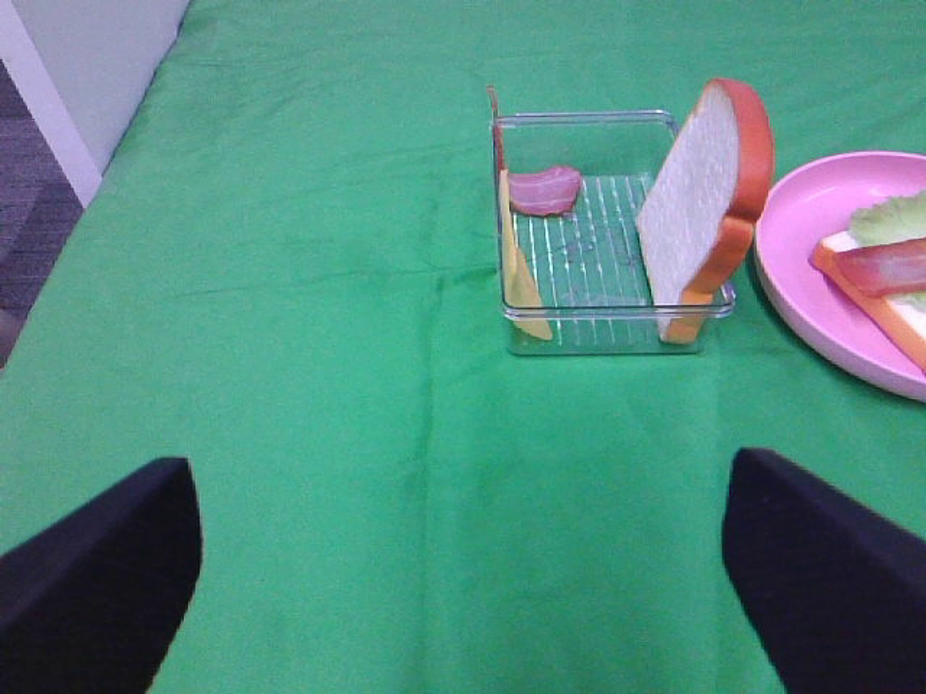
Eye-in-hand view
**Should the operator aim the camera further left or right to push the bacon strip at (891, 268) out of the frame sooner?**
left

**If the bacon strip were pushed a little toward the right edge of the frame, would it get farther from the centre?**
yes

